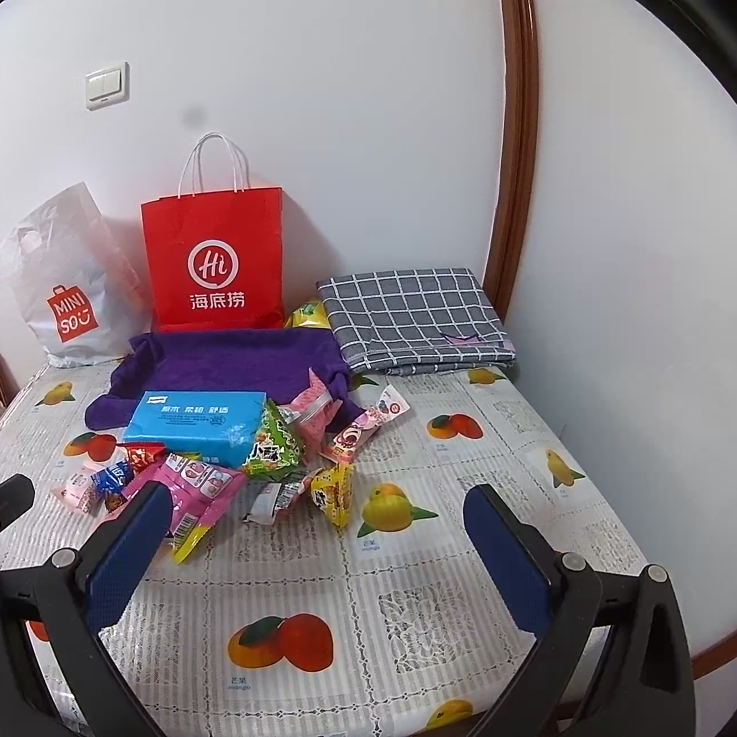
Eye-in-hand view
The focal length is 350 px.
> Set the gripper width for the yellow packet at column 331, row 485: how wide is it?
It measures about 1.5 in.
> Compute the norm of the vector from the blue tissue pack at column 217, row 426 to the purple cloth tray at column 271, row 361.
Around 9.0 in, point to point.
